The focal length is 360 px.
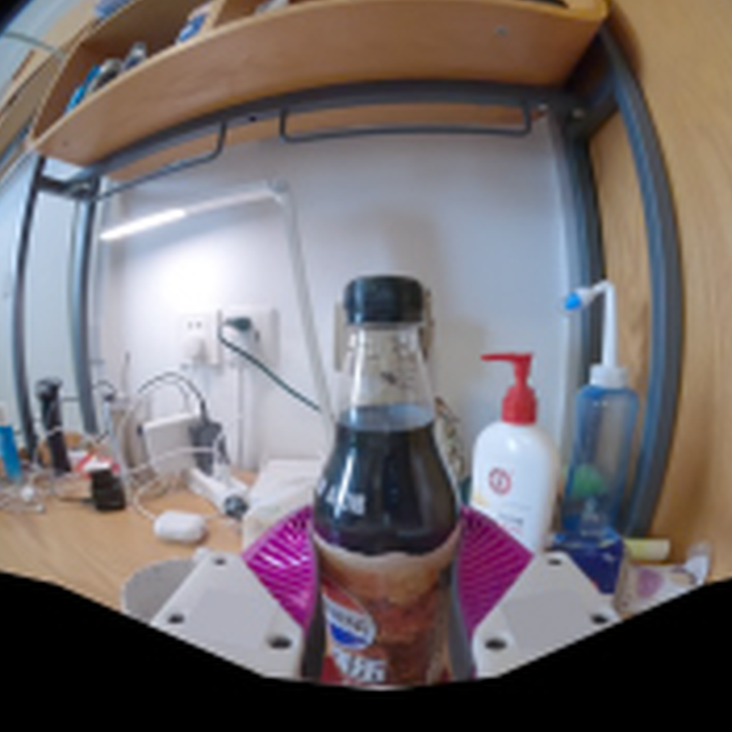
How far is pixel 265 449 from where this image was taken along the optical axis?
1.781 feet

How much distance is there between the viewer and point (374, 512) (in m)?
0.100

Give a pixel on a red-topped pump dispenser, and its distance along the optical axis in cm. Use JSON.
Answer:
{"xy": [516, 462], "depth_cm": 24.5}

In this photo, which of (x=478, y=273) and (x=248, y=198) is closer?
(x=248, y=198)

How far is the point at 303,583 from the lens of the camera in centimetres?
8.8

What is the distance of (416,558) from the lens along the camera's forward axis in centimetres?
9.8

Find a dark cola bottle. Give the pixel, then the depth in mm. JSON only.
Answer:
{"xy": [382, 478], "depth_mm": 102}

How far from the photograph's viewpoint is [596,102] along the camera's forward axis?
271 millimetres

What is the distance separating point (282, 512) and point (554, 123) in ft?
2.021

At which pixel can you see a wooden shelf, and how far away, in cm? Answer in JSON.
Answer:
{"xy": [332, 60], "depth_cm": 29.3}

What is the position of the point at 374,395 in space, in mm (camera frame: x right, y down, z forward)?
(2, 8, 105)

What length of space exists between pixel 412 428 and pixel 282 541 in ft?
0.188

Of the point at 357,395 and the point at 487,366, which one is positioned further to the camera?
the point at 487,366

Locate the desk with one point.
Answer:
(81, 554)

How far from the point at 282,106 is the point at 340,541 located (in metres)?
0.457

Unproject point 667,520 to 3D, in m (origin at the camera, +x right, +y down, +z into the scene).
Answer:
(0.298, 0.159, 0.241)

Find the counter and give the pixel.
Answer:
(39, 554)

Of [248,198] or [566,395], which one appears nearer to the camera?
[248,198]

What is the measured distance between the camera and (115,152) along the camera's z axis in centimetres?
39.5

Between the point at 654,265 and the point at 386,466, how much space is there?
12.66 inches

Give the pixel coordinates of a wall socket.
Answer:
(232,336)

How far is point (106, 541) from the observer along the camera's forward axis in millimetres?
291

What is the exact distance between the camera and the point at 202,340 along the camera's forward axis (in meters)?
0.535
